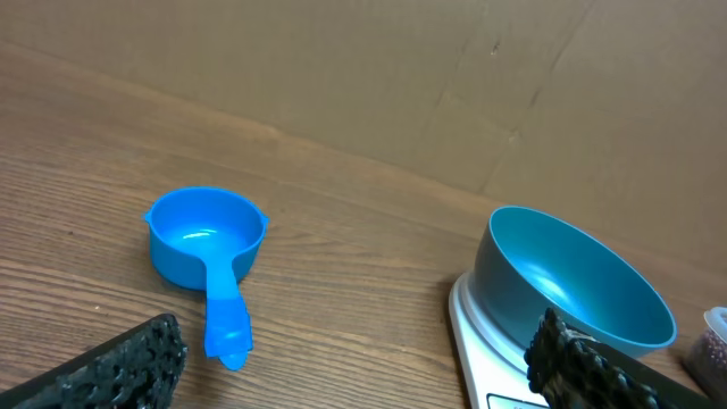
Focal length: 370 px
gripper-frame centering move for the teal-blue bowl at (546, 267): 20 cm to the right, then 17 cm down
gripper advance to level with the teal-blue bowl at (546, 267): 26 cm
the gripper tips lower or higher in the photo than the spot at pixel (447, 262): lower
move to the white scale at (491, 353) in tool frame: 11 cm to the right, then 18 cm down, then 15 cm forward
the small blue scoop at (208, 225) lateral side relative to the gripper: left
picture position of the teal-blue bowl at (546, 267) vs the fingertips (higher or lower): higher
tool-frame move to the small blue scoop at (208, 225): 14 cm to the left, then 9 cm down, then 22 cm forward
